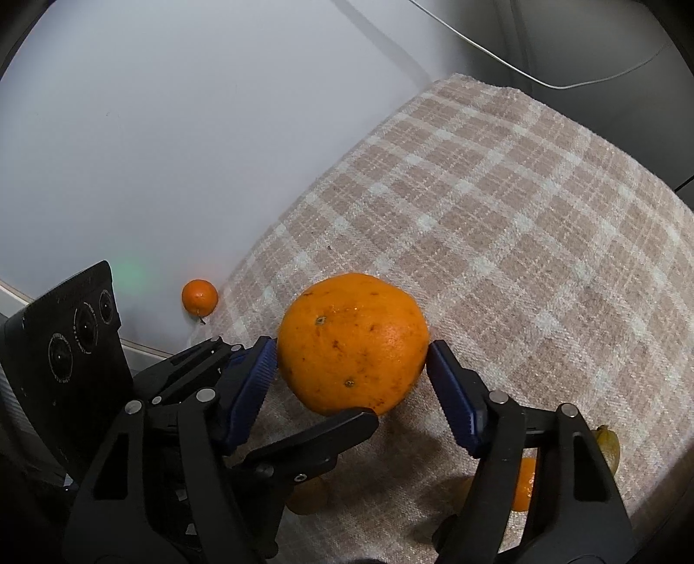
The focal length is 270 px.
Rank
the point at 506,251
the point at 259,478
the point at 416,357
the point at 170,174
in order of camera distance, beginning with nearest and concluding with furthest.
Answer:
the point at 259,478
the point at 416,357
the point at 506,251
the point at 170,174

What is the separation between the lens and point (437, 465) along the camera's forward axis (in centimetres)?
10.4

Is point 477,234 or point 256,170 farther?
point 256,170

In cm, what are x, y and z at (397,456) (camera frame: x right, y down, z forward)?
(2.5, 9.5, 11.4)

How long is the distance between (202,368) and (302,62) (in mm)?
229

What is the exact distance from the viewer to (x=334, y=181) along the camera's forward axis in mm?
223

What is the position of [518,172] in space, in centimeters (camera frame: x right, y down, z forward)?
(11.5, -6.9, 14.5)

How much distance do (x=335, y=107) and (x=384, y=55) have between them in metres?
0.074

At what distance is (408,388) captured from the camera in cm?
10.6

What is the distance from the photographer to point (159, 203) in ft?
0.566

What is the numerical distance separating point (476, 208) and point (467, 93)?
0.141 m

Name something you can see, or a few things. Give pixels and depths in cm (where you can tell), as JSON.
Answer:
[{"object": "small mandarin", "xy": [200, 296], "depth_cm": 22.2}, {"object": "large orange", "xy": [351, 342], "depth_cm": 10.0}, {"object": "yellowish fruit", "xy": [607, 447]}, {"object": "checked pink-and-white cloth", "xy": [498, 226], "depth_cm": 14.0}]

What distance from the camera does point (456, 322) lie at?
132 mm

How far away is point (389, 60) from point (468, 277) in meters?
0.210

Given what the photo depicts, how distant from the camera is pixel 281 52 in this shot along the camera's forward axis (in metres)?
0.146

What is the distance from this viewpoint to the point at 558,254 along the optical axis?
0.116 m

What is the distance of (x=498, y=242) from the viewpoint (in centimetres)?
13.7

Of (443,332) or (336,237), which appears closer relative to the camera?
(443,332)
